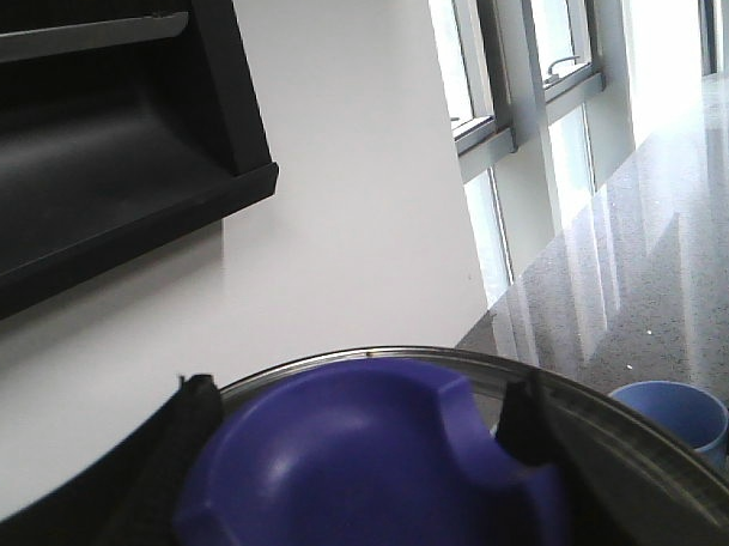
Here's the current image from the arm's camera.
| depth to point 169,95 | 38.7cm |
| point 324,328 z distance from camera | 56.7cm |
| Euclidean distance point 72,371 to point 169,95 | 18.9cm |
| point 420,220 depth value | 68.8cm |
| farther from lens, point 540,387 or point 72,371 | point 72,371 |
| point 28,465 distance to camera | 36.4cm |
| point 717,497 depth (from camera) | 14.0cm |
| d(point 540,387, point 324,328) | 46.5cm |
